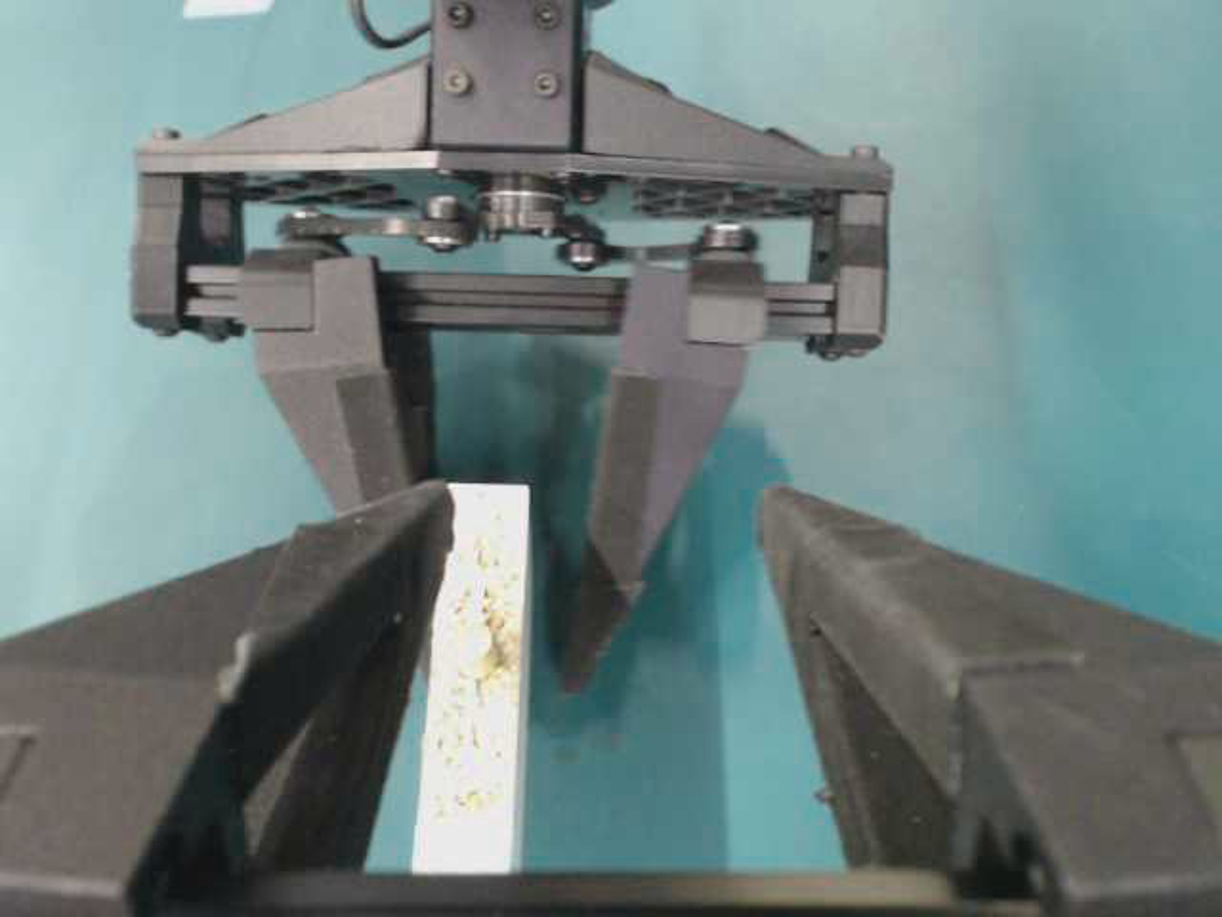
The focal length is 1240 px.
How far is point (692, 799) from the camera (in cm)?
26.6
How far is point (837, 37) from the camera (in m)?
0.377
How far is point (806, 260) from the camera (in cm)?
33.4
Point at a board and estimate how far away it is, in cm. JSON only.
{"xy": [480, 669], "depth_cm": 21.7}
